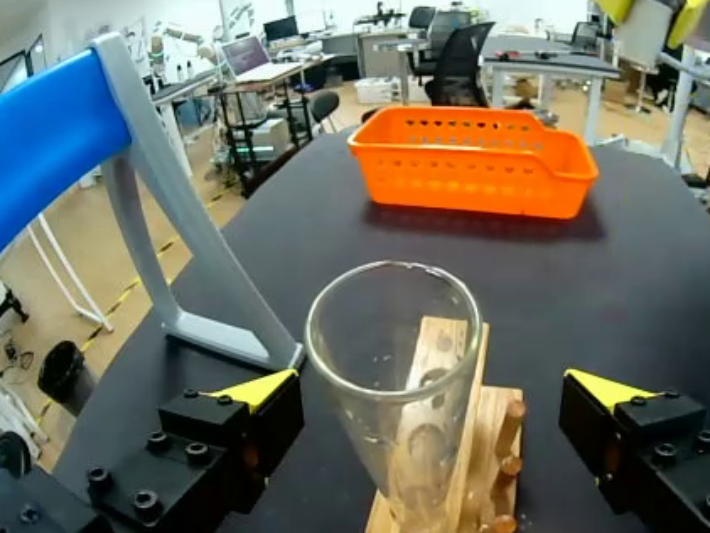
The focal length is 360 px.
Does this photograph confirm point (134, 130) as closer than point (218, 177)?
Yes

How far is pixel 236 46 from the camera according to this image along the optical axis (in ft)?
5.76

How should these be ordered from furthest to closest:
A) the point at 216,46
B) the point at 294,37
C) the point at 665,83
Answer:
the point at 294,37
the point at 665,83
the point at 216,46

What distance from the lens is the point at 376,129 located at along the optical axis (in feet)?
1.55

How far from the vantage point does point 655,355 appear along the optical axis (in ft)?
0.70

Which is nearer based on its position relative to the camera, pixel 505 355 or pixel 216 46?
pixel 505 355

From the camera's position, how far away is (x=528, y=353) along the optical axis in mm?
254

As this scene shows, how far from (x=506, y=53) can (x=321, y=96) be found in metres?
1.01

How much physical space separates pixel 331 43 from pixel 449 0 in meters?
1.79

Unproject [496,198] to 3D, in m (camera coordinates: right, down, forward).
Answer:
(0.161, -0.078, 0.381)

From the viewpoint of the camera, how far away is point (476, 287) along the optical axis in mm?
319

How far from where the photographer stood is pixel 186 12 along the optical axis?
3.83 metres

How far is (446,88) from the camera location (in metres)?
1.27

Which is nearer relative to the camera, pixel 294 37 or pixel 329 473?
pixel 329 473

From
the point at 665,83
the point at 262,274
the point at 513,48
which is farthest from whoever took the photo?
the point at 665,83

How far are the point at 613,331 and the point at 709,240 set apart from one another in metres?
0.24

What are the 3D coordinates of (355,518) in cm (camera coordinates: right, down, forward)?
(-0.9, 16.0, 18.8)

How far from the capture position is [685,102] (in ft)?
4.25

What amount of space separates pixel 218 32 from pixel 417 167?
3267 millimetres

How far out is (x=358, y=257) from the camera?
38.2 centimetres

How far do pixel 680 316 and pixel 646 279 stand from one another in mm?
58

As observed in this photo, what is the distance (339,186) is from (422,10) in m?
2.27

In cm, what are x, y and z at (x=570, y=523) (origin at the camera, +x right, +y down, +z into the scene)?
(12.0, 16.4, 14.8)
